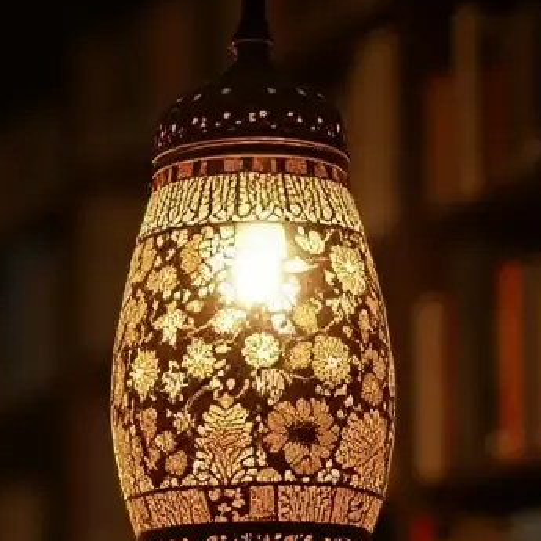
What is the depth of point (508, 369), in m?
2.799
